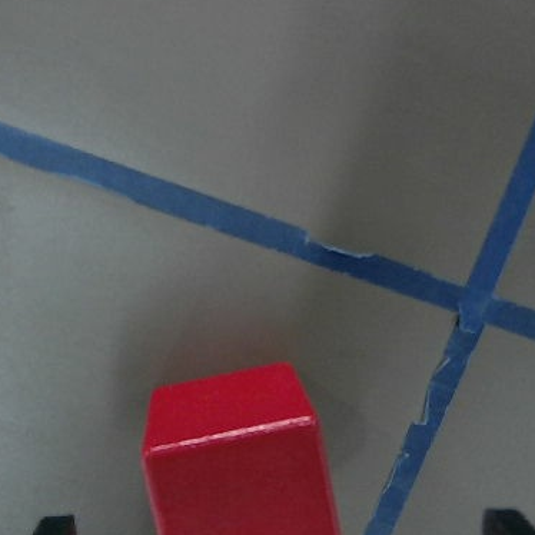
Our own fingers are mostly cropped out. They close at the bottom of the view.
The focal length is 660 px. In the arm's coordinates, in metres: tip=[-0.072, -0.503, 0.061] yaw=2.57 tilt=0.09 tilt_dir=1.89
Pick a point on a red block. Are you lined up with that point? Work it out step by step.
Red block: at (233, 448)
Where the gripper would land: (264, 490)
Error right in the picture ≈ -0.008 m
Error up in the picture ≈ 0.012 m
Picture right, in the arm's axes = (cos(yaw), sin(yaw)) = (cos(2.57), sin(2.57)) = (-0.841, 0.541)
Picture up, in the arm's axes = (-sin(yaw), cos(yaw)) = (-0.541, -0.841)
Move = error right × picture right + error up × picture up = -0.008 × (-0.841, 0.541) + 0.012 × (-0.541, -0.841) = (0.000, -0.014) m
New position = tip + move = (-0.072, -0.503) + (0.000, -0.014) = (-0.072, -0.517) m
Distance to move = √(0.000² + (-0.014)²) = 0.014 m
Lined up (within 0.02 m)? 0.014 < 0.02, so yes
